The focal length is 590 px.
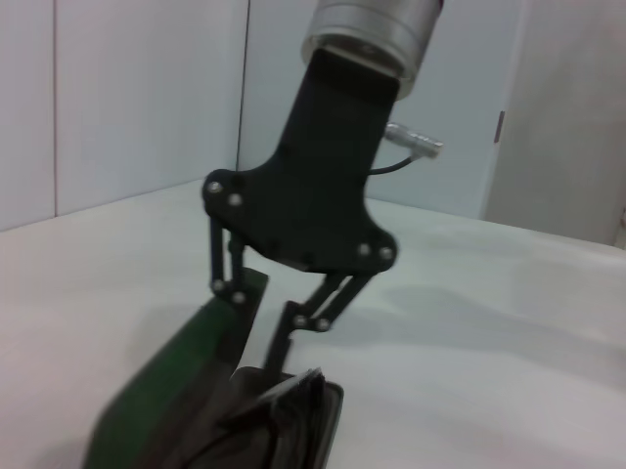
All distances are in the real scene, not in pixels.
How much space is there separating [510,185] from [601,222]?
0.30 m

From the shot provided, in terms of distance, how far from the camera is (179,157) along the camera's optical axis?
2.674 feet

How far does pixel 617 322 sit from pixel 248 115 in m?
0.62

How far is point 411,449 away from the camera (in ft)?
1.06

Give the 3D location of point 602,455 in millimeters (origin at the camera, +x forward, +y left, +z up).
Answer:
(339, -166, -123)

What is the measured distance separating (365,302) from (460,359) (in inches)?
4.16

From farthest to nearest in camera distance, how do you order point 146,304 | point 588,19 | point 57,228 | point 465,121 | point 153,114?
point 588,19, point 465,121, point 153,114, point 57,228, point 146,304

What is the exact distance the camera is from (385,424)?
13.51 inches

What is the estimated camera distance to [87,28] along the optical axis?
0.61 metres

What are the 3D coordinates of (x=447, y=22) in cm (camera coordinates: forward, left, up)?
(81.5, -19.1, 29.2)

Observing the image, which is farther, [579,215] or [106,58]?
[579,215]

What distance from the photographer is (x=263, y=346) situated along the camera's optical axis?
1.363 feet

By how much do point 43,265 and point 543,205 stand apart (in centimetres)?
170.8

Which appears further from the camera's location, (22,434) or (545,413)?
(545,413)

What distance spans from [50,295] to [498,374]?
0.33 m

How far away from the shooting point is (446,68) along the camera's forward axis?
0.83 m

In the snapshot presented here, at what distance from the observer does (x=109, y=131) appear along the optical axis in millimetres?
670

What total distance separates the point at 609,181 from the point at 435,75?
4.114 ft

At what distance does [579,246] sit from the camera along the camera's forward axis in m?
0.78

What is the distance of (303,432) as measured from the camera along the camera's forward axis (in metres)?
0.32

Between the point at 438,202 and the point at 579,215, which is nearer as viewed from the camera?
the point at 438,202

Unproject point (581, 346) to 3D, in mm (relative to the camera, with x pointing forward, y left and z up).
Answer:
(479, -219, -87)

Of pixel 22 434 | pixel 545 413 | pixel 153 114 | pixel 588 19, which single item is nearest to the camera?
pixel 22 434
